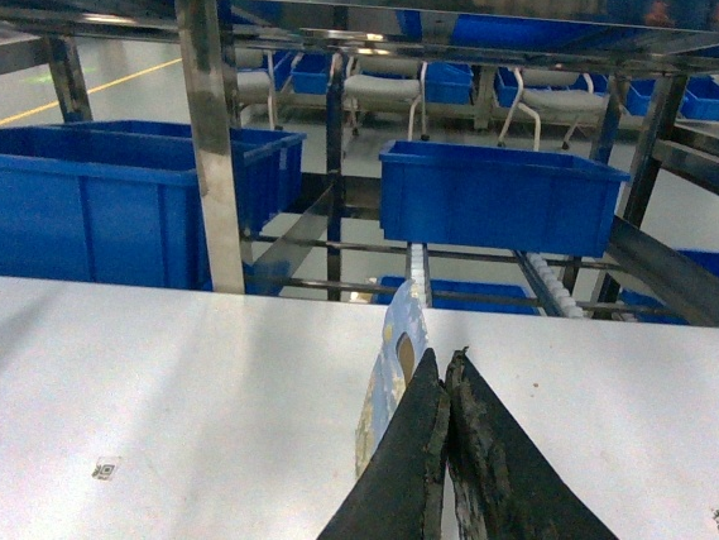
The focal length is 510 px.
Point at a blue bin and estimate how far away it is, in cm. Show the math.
Position in the image: (447, 192)
Opposite edges: (381, 189), (613, 207)
Size in pixels = sqrt((613 - 381)^2 + (207 - 189)^2) = 233 px
Physical size: about 44.9 cm
Depth = focal length * physical size / size in pixels = 510 * 44.9 / 233 = 98.3 cm
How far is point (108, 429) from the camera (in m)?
0.414
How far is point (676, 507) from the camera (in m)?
0.384
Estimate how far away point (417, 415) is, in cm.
7.9
